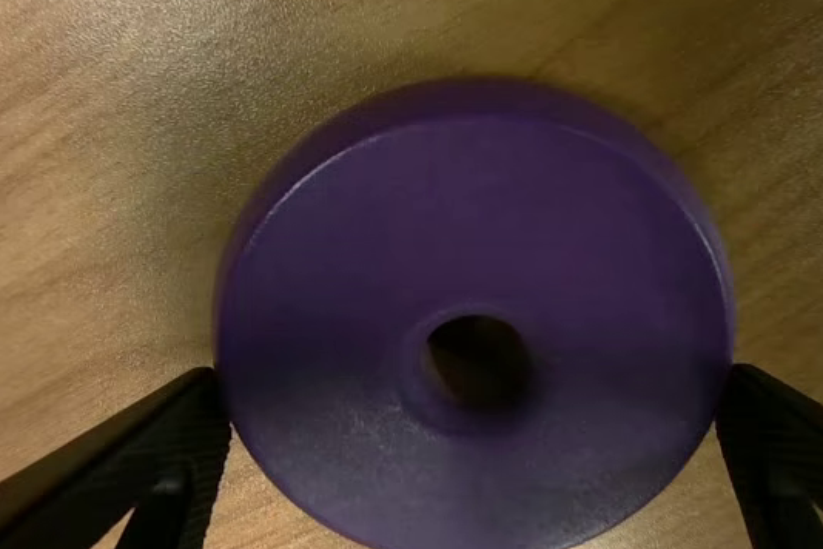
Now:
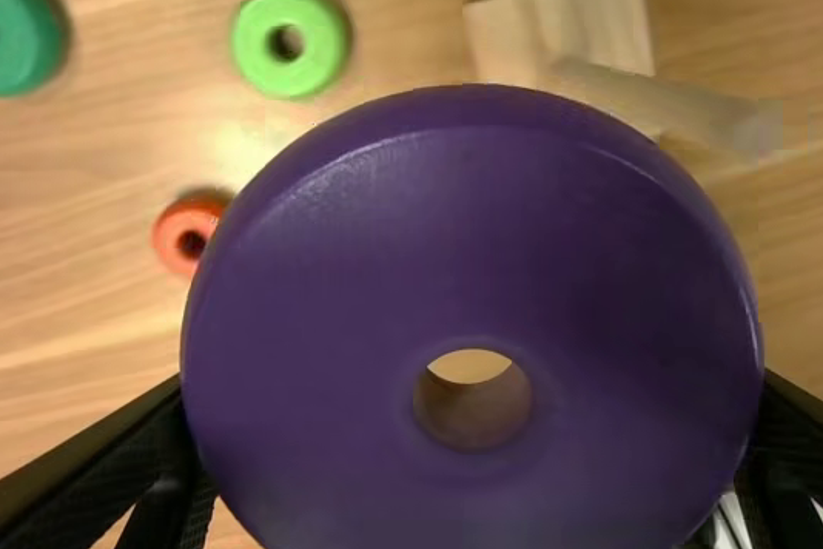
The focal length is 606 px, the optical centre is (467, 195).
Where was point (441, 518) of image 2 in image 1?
moved
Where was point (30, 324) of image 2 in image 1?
out of view
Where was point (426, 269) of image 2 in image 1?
moved
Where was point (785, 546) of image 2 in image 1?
on the gripper
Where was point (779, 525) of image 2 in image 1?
on the gripper
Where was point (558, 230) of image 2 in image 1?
moved
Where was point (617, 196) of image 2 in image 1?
moved
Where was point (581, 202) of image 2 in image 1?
moved
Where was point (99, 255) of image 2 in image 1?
out of view
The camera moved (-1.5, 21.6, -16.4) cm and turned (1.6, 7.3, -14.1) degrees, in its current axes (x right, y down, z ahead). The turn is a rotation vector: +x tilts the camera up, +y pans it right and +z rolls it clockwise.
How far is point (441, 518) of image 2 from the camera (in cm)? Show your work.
Match in image 1: it moved, so can't triangulate
Depth ≈ 8.0 cm
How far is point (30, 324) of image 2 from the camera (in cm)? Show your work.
Match in image 1: out of view, so can't triangulate
Depth ≈ 32.3 cm
